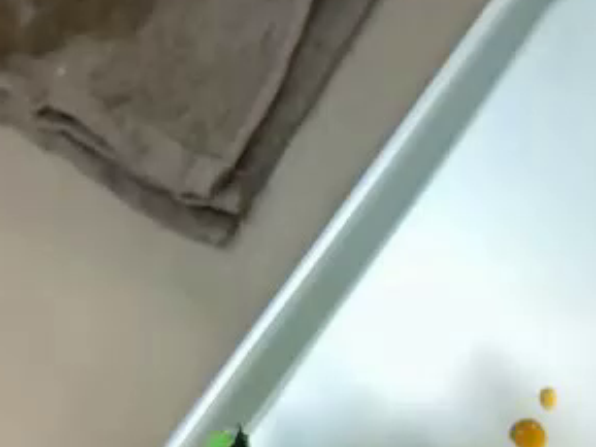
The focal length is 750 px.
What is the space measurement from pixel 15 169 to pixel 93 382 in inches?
3.18

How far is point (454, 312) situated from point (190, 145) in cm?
10.2

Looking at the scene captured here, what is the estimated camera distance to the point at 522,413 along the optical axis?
0.783 ft

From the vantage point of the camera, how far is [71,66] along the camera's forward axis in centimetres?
24.1

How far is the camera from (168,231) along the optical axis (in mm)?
252

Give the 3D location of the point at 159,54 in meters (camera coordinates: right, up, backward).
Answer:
(-0.046, 0.056, -0.242)

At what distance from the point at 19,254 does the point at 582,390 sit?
0.657 feet

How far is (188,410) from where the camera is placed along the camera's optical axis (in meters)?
0.24

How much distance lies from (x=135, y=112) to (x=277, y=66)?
0.05 meters

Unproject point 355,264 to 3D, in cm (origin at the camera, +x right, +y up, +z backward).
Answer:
(1.9, -1.3, -24.3)

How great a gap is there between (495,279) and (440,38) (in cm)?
8.8

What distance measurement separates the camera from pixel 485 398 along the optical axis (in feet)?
0.79

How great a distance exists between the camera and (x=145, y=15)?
0.25 meters

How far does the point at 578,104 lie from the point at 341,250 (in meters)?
0.10

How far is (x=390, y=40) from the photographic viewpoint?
260 mm

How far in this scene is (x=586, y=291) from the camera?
24.4cm

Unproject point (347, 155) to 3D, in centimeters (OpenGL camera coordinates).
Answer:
(1.7, 2.3, -25.4)

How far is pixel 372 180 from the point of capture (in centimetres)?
22.7
